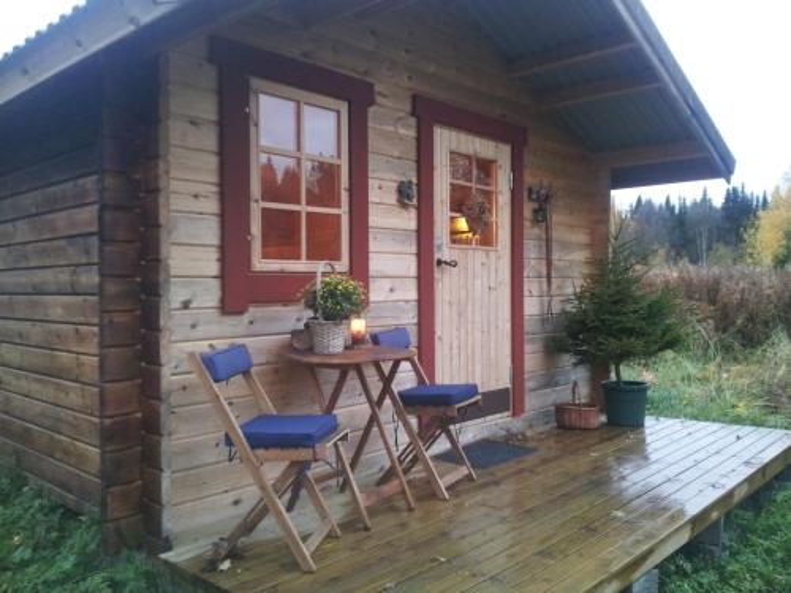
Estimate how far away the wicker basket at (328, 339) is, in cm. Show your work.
Edge pixels: (310, 336), (348, 336)
True size ≈ 18.9 cm
Apparent size = 348 - 310 = 38 px
Focal length ≈ 670 px
Distance from the camera = focal length × true size / apparent size = 670 × 18.9 / 38 = 333.2 cm
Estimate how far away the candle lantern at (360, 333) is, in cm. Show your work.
Edge pixels: (357, 317), (360, 345)
True size ≈ 15.0 cm
Apparent size = √((360 - 357)² + (345 - 317)²) = 28 px
Distance from the camera = focal length × true size / apparent size = 670 × 15.0 / 28 = 358.9 cm
